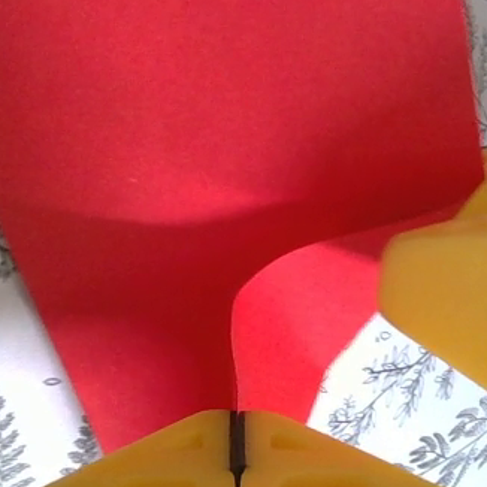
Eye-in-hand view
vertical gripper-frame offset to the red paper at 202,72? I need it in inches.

up 2.0in

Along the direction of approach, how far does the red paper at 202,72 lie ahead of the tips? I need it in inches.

1.6in

